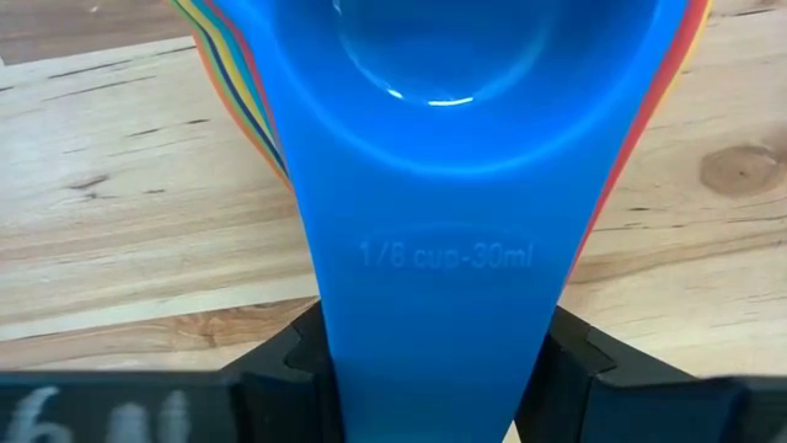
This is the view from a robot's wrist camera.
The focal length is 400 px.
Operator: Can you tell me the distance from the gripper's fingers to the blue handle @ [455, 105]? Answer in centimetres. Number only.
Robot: 6.4
